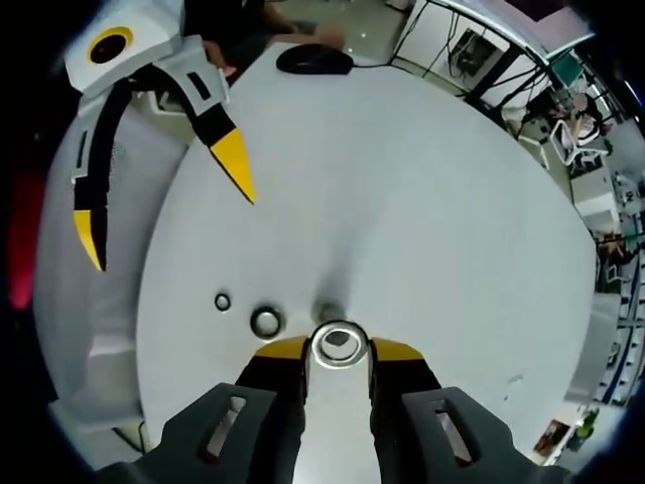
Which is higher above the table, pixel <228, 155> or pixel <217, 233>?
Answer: It's pixel <228, 155>.
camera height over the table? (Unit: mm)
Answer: It's 204 millimetres up.
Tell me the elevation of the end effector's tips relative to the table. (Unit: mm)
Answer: The drop is 73 millimetres.
